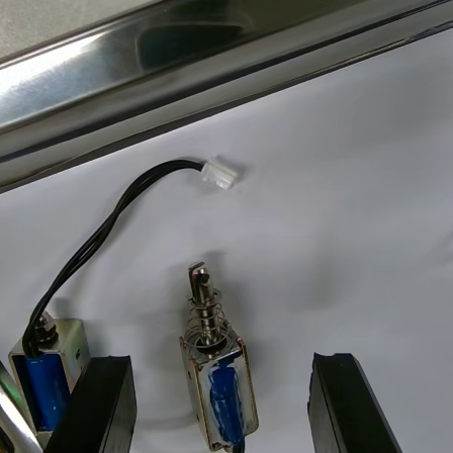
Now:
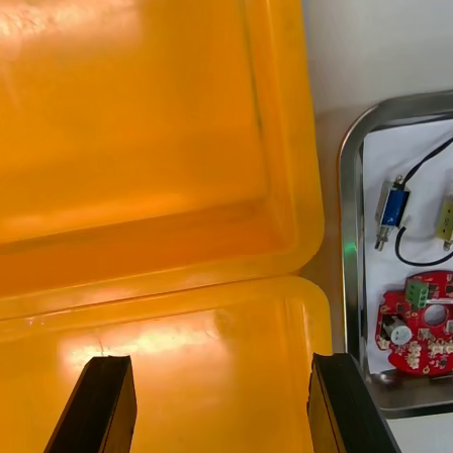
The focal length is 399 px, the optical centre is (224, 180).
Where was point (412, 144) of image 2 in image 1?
[50, 229]
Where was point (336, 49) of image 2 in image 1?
out of view
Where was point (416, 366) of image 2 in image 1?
out of view
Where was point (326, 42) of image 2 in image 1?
out of view
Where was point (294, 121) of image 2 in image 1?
out of view
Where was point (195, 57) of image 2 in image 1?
out of view
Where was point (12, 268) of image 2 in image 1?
out of view
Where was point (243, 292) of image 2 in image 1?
out of view
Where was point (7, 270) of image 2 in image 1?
out of view
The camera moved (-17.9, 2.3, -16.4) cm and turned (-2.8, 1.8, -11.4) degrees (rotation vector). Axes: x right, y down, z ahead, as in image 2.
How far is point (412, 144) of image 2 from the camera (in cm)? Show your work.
In image 1: (50, 229)
Lens distortion: small
Without the rotation = (50, 229) rotated by (2.8, -1.8, 11.4) degrees = (31, 173)
Disparity in x = 31 - 412 = -381 px
Pixels from centre = 31 - 224 = -193 px
Depth = (focal length * move right - pixels from centre * move ahead) / disparity = (399 * (-17.9) - (-193) * (-16.4)) / (-381) = (-7142.1 - 3165.2) / (-381) = -10307.3 / (-381) = 27.1 cm
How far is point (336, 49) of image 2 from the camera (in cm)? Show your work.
In image 1: out of view, so can't triangulate
Depth ~ 25.0 cm
